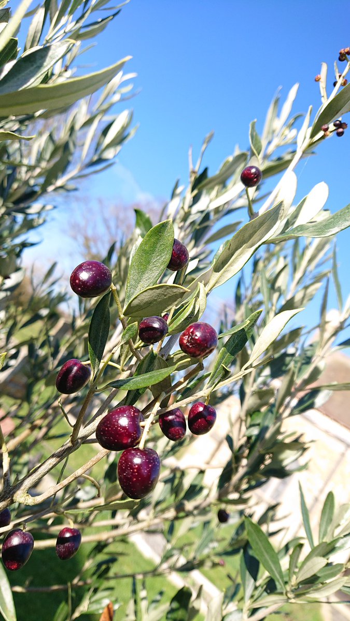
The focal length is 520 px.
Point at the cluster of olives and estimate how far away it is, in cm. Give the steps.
Pixel: (130, 416)
Edges: (148, 492), (173, 241)
Apparent size = sqrt((173 - 148)**2 + (492 - 241)**2) = 252 px
Actual size ~ 9.5 cm
Depth = focal length * actual size / apparent size = 520 * 9.5 / 252 = 19.6 cm
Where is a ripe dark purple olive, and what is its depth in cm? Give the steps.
Pixel: (138, 471)
Edges: (133, 498), (143, 448)
Apparent size = sqrt((143 - 133)**2 + (498 - 448)**2) = 51 px
Actual size ~ 1.9 cm
Depth = focal length * actual size / apparent size = 520 * 1.9 / 51 = 19.4 cm
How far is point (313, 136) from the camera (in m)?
0.287
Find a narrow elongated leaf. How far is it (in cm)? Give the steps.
Pixel: (242, 247)
Edges: (207, 289), (282, 205)
Apparent size = sqrt((282 - 207)**2 + (289 - 205)**2) = 113 px
Actual size ~ 4.6 cm
Depth = focal length * actual size / apparent size = 520 * 4.6 / 113 = 21.2 cm
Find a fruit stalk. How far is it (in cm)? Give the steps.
Pixel: (124, 322)
Edges: (111, 285), (139, 361)
Apparent size = sqrt((139 - 111)**2 + (361 - 285)**2) = 81 px
Actual size ~ 3.1 cm
Depth = focal length * actual size / apparent size = 520 * 3.1 / 81 = 19.9 cm
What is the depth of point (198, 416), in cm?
22.3
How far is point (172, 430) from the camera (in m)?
0.221
